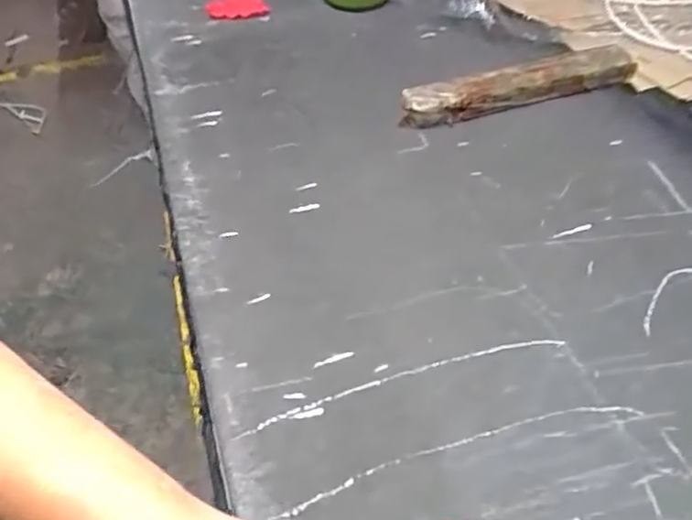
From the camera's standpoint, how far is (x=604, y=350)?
19.91 inches

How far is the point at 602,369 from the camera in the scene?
19.40 inches

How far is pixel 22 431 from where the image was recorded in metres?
0.306

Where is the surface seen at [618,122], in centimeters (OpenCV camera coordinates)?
(29.3, -14.8, 71.3)

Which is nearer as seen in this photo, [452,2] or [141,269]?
[452,2]

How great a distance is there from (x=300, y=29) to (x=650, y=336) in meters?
0.611

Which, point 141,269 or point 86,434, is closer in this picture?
point 86,434

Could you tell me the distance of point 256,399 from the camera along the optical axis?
18.66 inches

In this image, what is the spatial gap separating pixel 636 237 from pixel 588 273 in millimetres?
76

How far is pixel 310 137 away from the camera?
2.291 feet

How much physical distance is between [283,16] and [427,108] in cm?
32.6

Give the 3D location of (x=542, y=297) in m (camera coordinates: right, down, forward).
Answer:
(0.160, 0.031, 0.541)

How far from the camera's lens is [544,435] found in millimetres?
455

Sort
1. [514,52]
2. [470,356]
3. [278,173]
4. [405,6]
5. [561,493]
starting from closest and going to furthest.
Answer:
[561,493], [470,356], [278,173], [514,52], [405,6]

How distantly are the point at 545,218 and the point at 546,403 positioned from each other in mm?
202

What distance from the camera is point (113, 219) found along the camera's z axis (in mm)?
1948

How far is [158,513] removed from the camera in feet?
1.038

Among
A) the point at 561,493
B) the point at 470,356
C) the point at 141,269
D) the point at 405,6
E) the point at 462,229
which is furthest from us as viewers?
the point at 141,269

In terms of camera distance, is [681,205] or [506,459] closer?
[506,459]

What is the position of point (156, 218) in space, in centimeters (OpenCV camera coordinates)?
(-54.5, -12.0, 191.0)

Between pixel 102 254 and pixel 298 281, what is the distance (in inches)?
57.25

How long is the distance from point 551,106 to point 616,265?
0.247 m

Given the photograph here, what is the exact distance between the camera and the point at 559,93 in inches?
29.46
